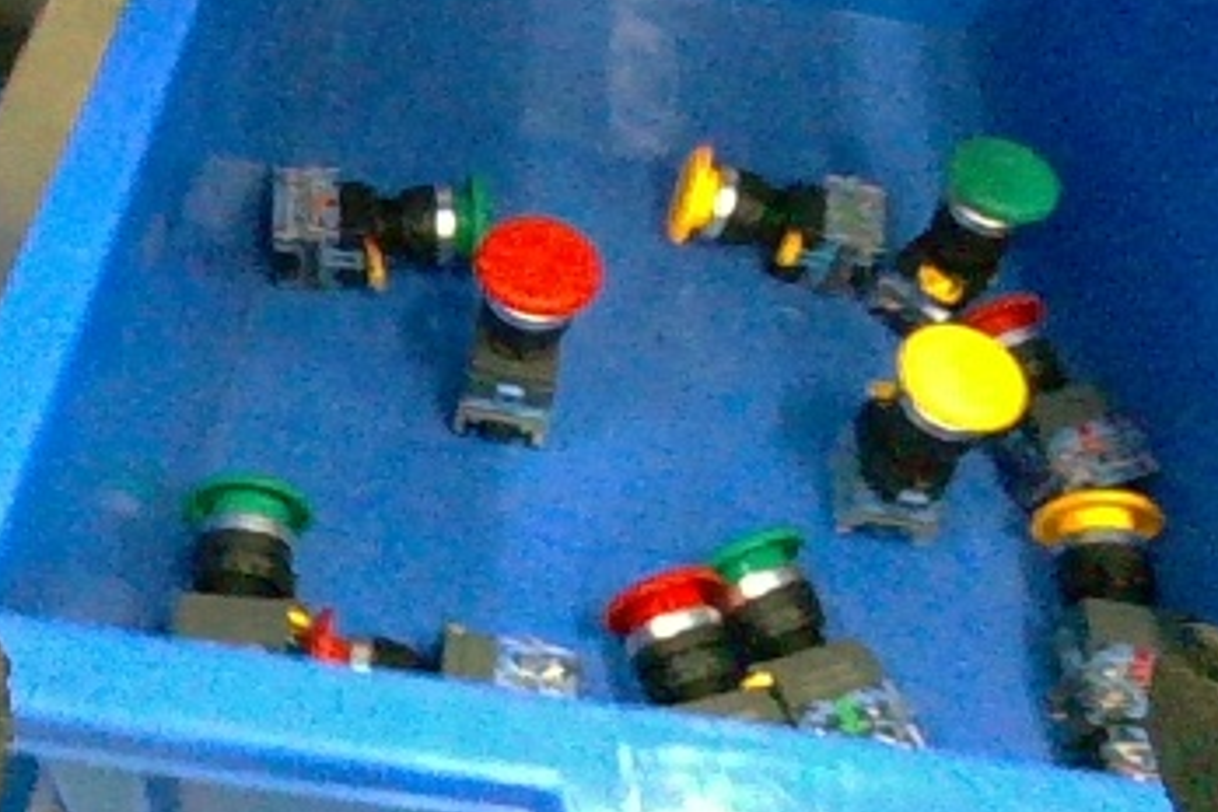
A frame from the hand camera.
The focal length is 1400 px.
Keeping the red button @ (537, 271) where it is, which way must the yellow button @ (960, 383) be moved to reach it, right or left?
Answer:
left
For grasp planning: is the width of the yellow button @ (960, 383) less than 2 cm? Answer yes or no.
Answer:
no
